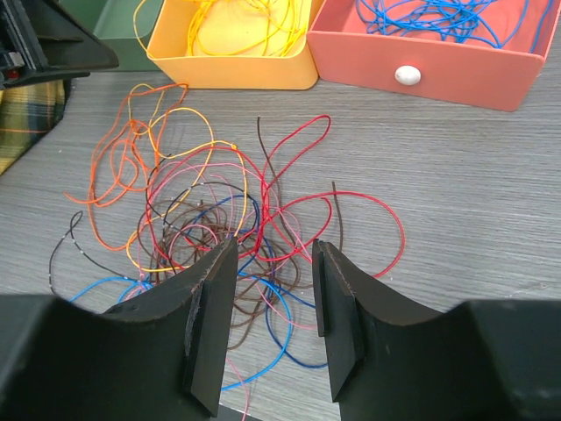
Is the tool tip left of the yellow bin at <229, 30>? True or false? False
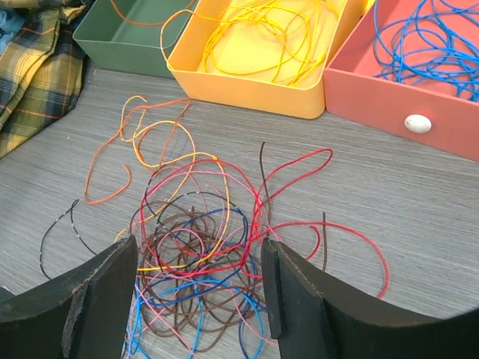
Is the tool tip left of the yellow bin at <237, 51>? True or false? True
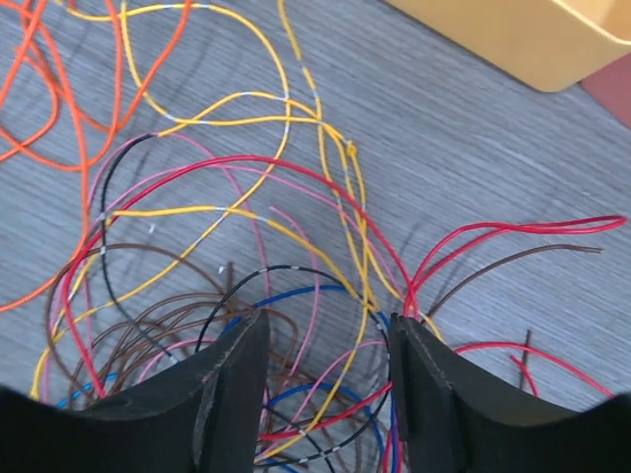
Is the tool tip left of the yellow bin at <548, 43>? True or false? True
